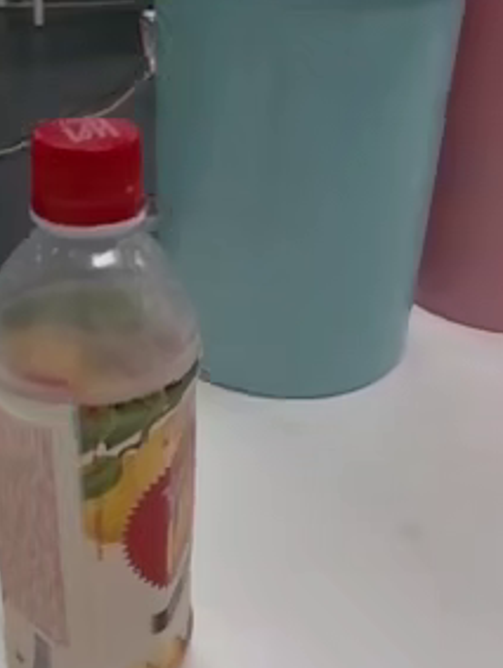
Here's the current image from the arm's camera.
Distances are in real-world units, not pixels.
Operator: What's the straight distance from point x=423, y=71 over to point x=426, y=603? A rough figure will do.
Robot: I get 237 millimeters.
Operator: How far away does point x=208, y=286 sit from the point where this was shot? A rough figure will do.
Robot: Maybe 482 millimeters.
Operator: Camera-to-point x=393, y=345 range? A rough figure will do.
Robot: Depth: 525 millimeters.
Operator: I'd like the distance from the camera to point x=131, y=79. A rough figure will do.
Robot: Around 3825 millimeters.
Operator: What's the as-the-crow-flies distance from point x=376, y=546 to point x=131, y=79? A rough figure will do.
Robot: It comes to 3650 millimeters.
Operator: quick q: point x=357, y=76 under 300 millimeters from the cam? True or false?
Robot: False
